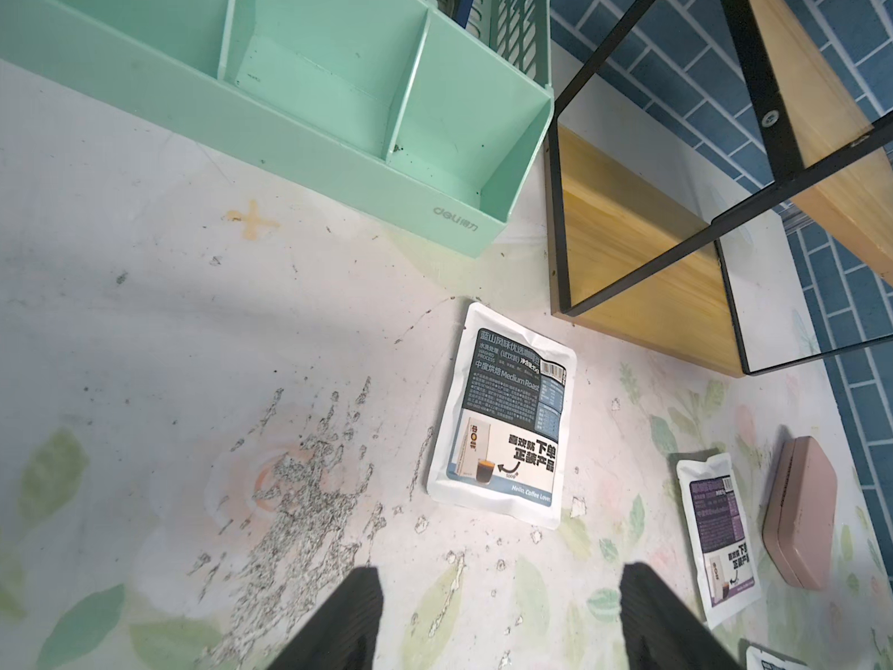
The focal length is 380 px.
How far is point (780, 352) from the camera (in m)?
0.55
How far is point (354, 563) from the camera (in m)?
0.19
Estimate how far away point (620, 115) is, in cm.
47.1
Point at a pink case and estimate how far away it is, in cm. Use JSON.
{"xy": [796, 531], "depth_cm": 37.5}
